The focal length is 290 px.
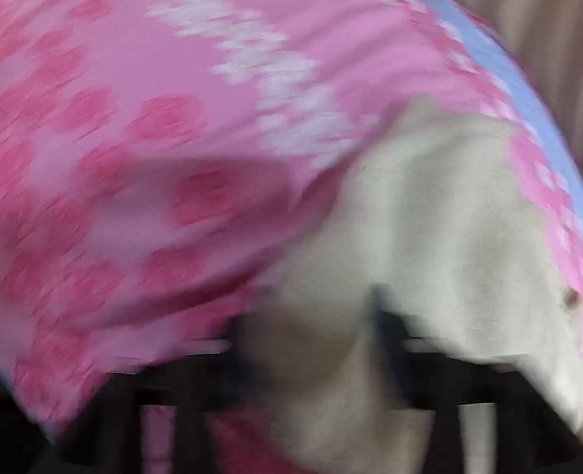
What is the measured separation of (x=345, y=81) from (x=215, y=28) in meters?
0.102

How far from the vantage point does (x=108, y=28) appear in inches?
5.19

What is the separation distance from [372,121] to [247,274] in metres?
0.127

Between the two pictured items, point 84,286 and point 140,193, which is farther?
point 140,193

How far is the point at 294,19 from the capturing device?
18.3cm

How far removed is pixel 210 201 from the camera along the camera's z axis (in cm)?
13.2

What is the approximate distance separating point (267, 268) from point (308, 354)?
4.4 centimetres

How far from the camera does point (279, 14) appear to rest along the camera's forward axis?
180 millimetres

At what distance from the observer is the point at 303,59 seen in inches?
6.80

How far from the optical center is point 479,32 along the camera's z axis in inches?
12.74

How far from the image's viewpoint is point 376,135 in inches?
6.83

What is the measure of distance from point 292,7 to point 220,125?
0.142 m

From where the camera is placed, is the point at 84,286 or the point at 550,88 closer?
the point at 84,286

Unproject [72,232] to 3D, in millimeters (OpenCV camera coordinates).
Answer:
(-104, 0, 109)

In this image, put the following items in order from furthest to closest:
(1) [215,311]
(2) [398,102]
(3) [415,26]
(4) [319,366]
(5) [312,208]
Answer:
(3) [415,26] > (2) [398,102] > (5) [312,208] > (1) [215,311] > (4) [319,366]

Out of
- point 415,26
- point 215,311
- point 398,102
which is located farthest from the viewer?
point 415,26

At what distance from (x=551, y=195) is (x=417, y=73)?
264 mm

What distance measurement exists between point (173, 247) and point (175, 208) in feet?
0.062

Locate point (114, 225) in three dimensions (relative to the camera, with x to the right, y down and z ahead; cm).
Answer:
(-8.1, -0.4, 11.5)

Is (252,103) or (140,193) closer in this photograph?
(140,193)

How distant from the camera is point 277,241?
0.137m

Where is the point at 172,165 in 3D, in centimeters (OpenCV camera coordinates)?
(-5.9, -3.4, 13.1)

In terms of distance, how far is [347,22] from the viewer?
20.1cm
